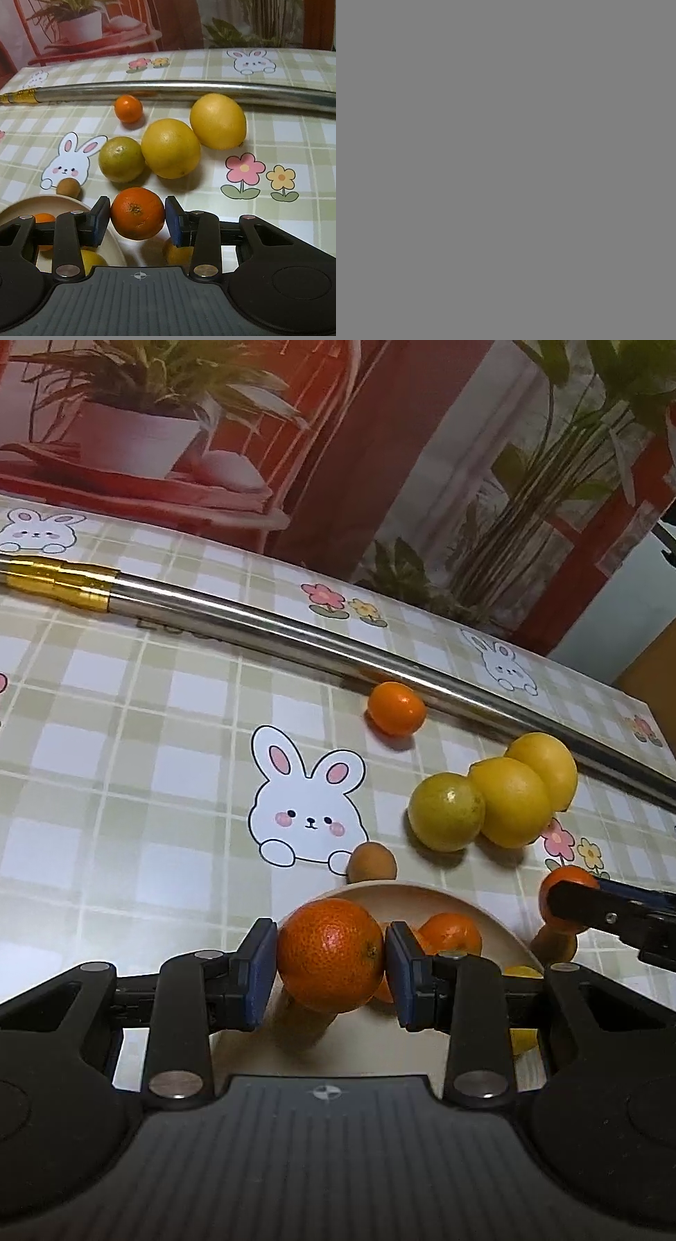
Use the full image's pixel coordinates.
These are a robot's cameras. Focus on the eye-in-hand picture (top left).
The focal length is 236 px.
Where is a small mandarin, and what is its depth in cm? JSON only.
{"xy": [128, 108], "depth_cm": 31.9}
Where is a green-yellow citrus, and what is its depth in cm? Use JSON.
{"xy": [122, 158], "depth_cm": 24.8}
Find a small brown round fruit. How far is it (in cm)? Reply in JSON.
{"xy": [68, 188], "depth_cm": 26.0}
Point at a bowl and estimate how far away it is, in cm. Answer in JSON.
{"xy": [48, 199], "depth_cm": 24.8}
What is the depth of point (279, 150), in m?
0.239
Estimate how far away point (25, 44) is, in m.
0.738
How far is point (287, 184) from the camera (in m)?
0.209
